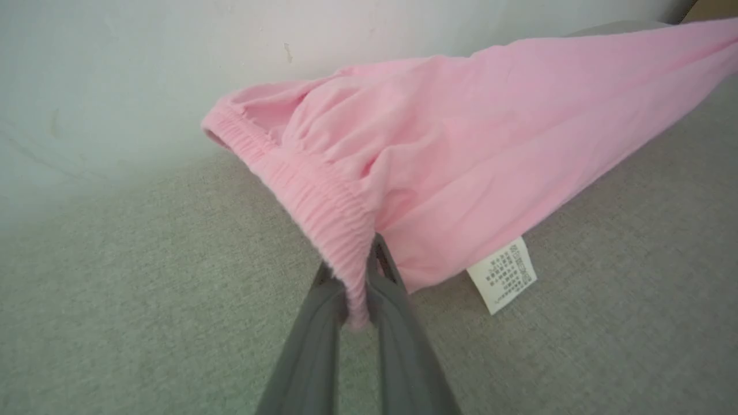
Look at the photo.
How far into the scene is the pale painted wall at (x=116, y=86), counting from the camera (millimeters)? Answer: 254 mm
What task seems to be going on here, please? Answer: The gripper seems to be handling a soft fabric item, perhaps to pick it up or straighten it.
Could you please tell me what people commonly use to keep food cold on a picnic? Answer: A cooler with ice packs
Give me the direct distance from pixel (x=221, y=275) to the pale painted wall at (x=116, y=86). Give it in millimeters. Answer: 255 mm
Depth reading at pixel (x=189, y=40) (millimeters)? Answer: 256 mm
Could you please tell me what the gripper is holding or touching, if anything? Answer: The gripper's jaws are at the gathered edge of a piece of pink fabric.
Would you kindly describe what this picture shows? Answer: A gripper reaches toward a pink piece of fabric with a gathered edge and a white printed tag, lying on a grey surface beside a pale wall.
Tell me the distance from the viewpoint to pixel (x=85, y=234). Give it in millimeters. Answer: 156 mm
